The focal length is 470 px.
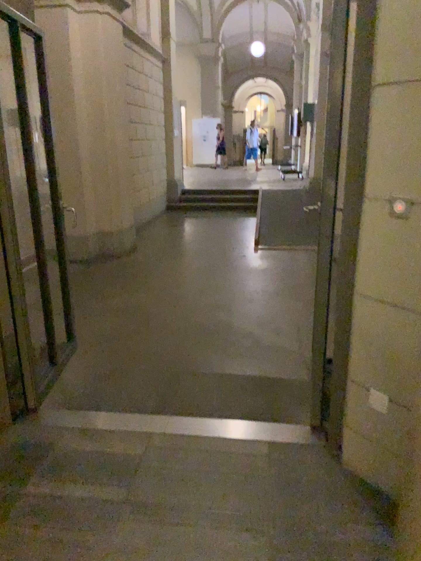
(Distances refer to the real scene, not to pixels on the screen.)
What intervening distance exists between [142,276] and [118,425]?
265 cm

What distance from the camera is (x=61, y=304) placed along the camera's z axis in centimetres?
310

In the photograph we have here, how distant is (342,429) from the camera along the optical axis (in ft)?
7.06

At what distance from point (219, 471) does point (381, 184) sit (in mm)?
1421

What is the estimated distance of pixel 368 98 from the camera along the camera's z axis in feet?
5.94

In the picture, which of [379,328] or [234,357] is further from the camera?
[234,357]

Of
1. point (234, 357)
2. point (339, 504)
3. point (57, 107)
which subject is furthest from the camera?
point (57, 107)

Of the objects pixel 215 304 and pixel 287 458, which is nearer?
pixel 287 458

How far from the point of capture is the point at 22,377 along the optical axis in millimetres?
2562

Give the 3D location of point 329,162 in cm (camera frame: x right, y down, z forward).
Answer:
(57, -54, 223)

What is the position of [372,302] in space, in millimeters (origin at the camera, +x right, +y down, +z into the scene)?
(667, 115, 1901)

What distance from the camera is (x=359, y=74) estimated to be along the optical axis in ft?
6.03

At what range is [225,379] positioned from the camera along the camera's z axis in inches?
115

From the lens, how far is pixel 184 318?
156 inches

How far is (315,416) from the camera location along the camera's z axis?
7.95ft

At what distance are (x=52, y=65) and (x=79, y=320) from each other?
2.41 meters

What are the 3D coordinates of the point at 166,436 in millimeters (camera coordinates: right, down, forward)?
(-219, 826, 2375)

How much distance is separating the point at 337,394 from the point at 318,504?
19.7 inches

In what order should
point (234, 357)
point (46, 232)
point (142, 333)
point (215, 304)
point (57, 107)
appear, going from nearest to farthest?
1. point (46, 232)
2. point (234, 357)
3. point (142, 333)
4. point (215, 304)
5. point (57, 107)

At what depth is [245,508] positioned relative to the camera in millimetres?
1896

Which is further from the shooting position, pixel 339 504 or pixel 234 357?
pixel 234 357

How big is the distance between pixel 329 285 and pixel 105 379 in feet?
5.10

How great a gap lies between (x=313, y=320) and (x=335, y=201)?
24.3 inches
